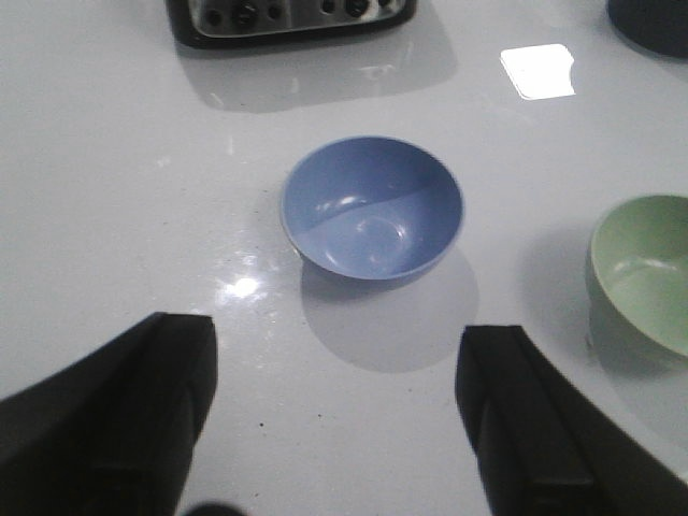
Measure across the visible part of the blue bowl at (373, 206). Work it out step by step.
Actual span ~ 13.2 cm
Edges: (282, 208), (462, 208)
Span in pixels = 462 - 282 = 180 px
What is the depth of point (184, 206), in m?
0.450
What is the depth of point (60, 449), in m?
0.070
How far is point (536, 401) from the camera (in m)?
0.085
